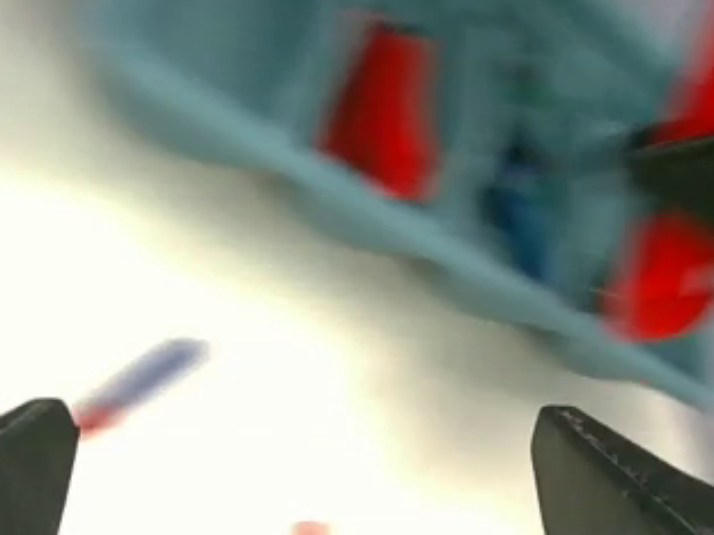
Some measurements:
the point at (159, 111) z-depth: 42.5 cm
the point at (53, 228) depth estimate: 42.2 cm
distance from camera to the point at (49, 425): 13.8 cm
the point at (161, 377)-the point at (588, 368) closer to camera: the point at (161, 377)
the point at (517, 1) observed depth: 64.1 cm
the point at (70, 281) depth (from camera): 42.0 cm
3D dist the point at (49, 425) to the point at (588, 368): 54.3 cm
